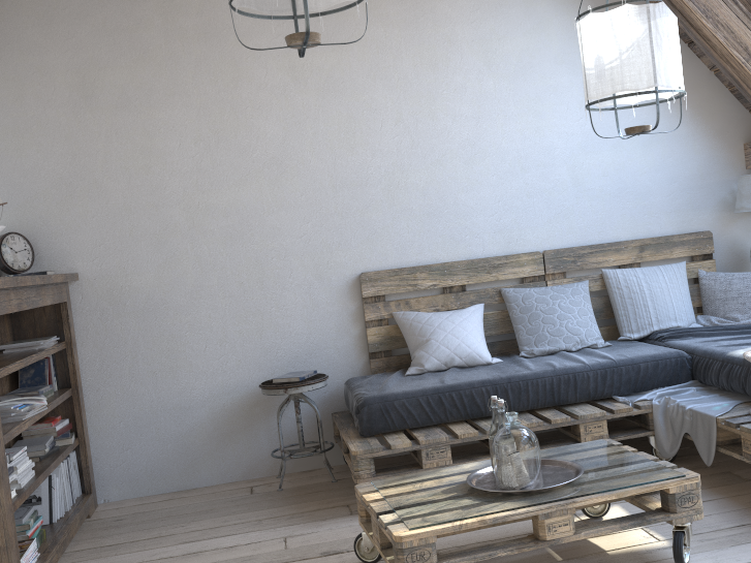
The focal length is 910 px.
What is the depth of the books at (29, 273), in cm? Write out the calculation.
Opposite edges: (11, 274), (54, 272)
True size ≈ 21.1 cm
Apparent size = sqrt((54 - 11)^2 + (274 - 272)^2) = 43 px
Distance from the camera = focal length * true size / apparent size = 910 * 21.1 / 43 = 446.5 cm
